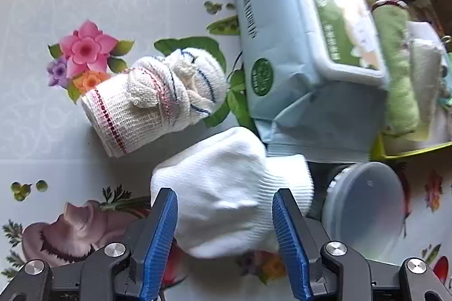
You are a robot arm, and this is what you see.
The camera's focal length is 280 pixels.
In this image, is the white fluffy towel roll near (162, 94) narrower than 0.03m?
no
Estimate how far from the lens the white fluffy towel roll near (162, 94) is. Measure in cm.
13.5
